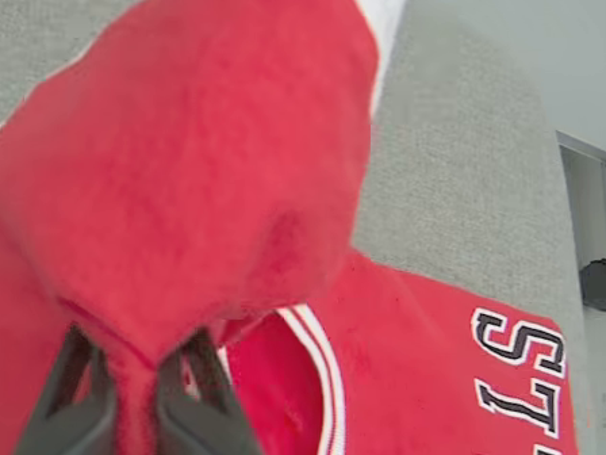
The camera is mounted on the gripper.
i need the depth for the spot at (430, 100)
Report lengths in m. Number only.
0.403

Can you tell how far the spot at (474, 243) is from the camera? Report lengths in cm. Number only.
37.4

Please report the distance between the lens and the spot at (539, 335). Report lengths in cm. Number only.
35.3

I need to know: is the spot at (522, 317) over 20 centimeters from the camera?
Yes

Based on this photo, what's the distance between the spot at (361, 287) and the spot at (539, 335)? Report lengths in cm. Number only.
10.8

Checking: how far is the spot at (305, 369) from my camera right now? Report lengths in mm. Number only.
261

